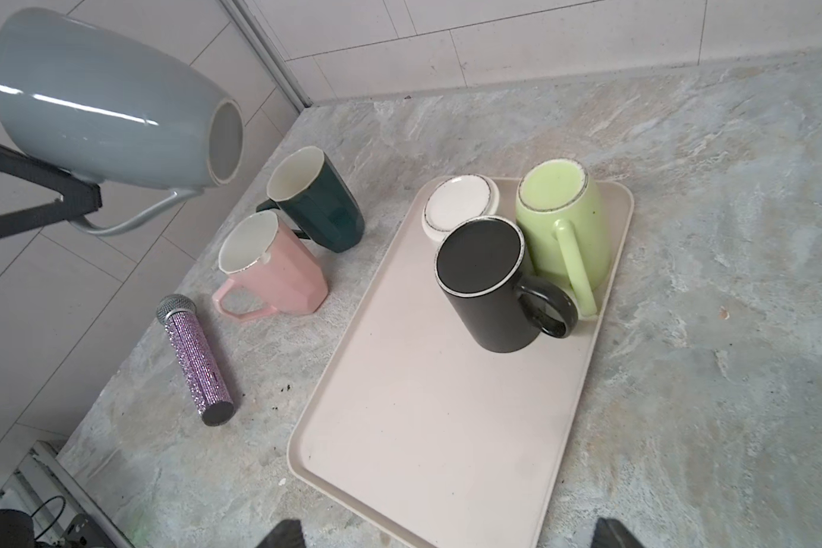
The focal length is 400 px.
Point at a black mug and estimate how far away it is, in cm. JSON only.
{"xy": [487, 284], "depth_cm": 31.6}
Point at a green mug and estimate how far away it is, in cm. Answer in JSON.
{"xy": [562, 220], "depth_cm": 31.7}
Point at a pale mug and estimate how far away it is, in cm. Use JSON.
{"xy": [269, 263], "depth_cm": 43.7}
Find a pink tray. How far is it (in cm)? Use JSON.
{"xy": [431, 431], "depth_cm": 38.1}
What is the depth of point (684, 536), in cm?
27.7
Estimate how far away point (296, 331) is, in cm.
52.1
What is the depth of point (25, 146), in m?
0.224
